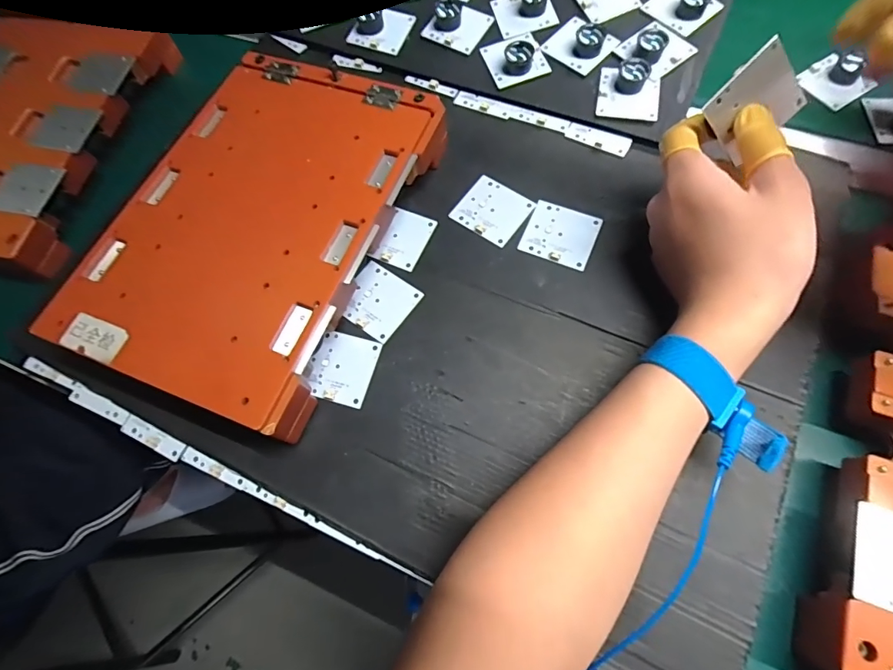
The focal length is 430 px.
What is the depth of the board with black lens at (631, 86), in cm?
32.0
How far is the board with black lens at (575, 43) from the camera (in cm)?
34.0
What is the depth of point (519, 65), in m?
0.333
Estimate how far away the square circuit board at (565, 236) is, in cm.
30.1
